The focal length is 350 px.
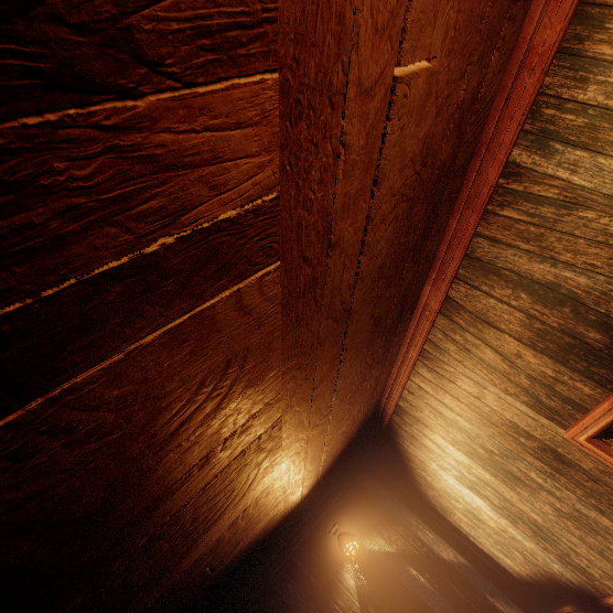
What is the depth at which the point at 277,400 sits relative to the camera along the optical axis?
2.10 m

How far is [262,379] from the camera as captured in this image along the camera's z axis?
5.97 ft

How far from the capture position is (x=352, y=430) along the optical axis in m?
4.31

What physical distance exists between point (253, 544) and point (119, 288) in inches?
142

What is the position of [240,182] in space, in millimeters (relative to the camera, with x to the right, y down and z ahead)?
(-193, -365, 1057)

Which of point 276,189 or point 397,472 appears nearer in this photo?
point 276,189

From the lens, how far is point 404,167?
69.3 inches

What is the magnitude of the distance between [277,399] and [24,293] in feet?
4.93

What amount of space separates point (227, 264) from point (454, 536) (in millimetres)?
5750

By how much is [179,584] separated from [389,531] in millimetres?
3561

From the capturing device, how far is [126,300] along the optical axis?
973 mm

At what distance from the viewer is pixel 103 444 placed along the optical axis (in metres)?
1.19

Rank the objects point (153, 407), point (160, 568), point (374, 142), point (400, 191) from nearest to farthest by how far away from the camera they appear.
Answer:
1. point (153, 407)
2. point (374, 142)
3. point (400, 191)
4. point (160, 568)

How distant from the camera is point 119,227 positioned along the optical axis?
33.7 inches

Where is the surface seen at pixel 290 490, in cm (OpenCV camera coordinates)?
(-16, 187, 353)

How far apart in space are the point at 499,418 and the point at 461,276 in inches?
63.1

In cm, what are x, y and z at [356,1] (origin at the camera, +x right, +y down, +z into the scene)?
(14, -87, 103)

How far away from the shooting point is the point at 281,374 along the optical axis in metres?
1.95

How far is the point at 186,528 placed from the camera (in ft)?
6.84

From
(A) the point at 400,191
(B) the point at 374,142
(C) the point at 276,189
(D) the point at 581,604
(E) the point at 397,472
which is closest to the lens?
(C) the point at 276,189

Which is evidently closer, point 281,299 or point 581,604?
point 281,299

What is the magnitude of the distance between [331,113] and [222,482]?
2.03m
